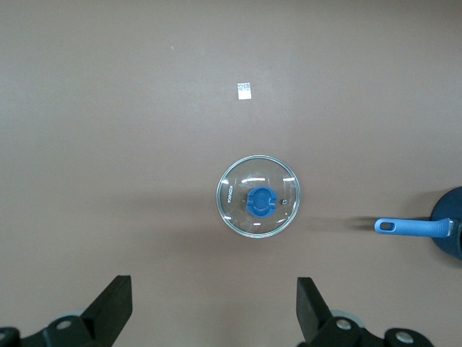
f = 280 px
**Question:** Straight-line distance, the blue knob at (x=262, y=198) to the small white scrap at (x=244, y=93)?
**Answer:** Around 20.7 cm

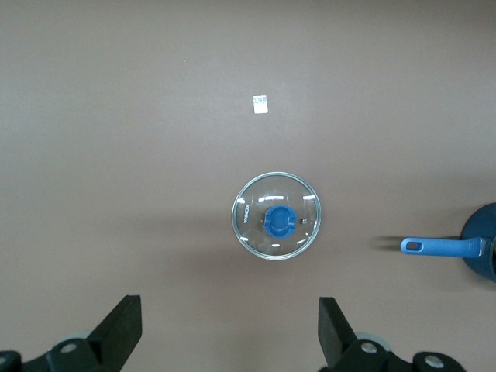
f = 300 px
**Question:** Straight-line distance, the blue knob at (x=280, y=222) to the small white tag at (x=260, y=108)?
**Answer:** Around 21.4 cm

